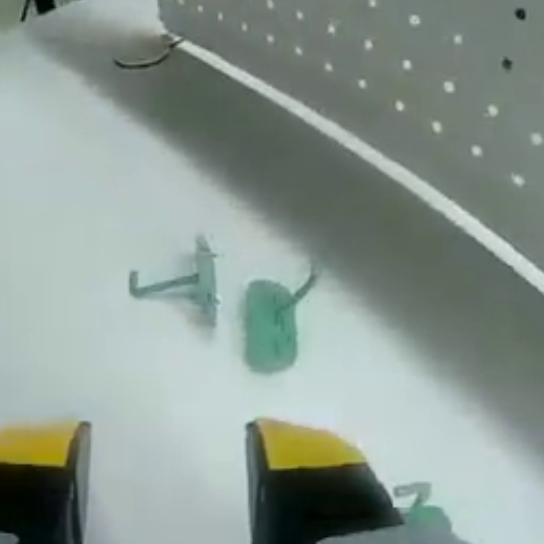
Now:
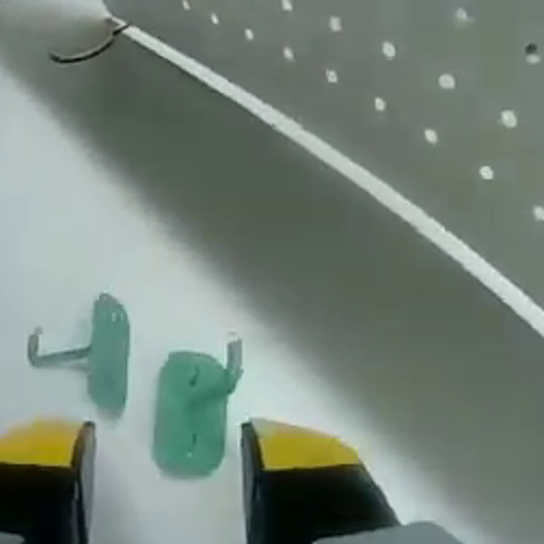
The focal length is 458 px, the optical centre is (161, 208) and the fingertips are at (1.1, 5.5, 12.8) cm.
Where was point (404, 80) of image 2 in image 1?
[425, 90]
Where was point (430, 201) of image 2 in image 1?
[468, 202]
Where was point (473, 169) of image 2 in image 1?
[506, 176]
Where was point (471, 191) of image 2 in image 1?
[504, 194]
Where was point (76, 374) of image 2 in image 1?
[176, 302]
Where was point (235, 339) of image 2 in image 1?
[311, 277]
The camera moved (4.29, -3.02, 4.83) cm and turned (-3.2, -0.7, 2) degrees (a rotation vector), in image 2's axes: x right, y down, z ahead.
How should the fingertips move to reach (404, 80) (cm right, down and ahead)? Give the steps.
In image 1: (425, 90)
Lens distortion: too large to triangulate
Estimated depth ~ 14.8 cm
Right of the camera ~ 9.0 cm
Down from the camera ~ -4.7 cm
Offset = (right, down, depth) - fingertips = (9.0, -4.7, 14.8) - (1.1, 5.5, 12.8) = (7.9, -10.2, 2.0) cm
If I closed now, would that point be between the fingertips? no
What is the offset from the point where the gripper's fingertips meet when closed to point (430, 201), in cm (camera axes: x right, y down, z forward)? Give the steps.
In image 1: (468, 202)
Lens distortion: too large to triangulate
Estimated depth ~ 16.8 cm
Right of the camera ~ 11.3 cm
Down from the camera ~ -0.3 cm
Offset = (right, down, depth) - fingertips = (11.3, -0.3, 16.8) - (1.1, 5.5, 12.8) = (10.2, -5.8, 4.0) cm
If I closed now, would that point be between the fingertips? no
